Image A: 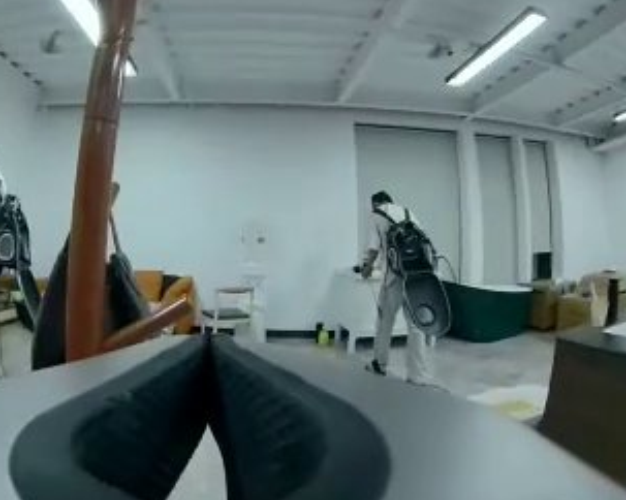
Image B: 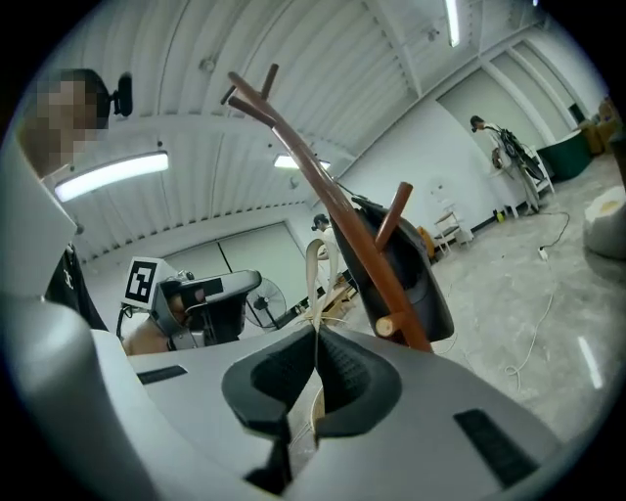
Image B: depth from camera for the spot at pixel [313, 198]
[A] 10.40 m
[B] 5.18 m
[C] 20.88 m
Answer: [B]
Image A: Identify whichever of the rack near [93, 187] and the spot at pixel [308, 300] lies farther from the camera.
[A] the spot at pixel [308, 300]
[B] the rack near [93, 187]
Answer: [A]
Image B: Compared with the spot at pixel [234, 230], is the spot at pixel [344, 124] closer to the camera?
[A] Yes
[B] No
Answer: [A]
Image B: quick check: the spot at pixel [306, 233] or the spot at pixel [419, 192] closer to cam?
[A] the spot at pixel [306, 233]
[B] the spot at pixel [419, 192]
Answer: [B]
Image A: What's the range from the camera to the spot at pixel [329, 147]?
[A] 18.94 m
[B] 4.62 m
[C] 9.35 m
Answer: [B]
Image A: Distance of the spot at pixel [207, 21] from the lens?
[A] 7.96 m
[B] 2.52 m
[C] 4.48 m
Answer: [B]
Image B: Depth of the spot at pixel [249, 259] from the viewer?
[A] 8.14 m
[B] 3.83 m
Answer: [B]
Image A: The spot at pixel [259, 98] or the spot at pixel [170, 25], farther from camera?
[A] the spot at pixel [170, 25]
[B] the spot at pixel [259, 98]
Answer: [B]
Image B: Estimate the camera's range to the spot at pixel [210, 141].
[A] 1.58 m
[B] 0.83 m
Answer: [A]
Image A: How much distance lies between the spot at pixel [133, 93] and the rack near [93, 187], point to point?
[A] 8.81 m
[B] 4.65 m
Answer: [B]
